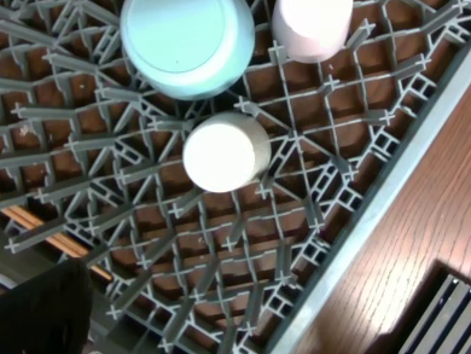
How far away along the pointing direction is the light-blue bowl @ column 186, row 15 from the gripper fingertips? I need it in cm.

26 cm

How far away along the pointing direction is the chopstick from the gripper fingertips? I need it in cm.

27 cm

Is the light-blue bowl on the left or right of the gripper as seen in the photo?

Left

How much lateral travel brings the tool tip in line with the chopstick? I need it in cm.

27 cm to the left

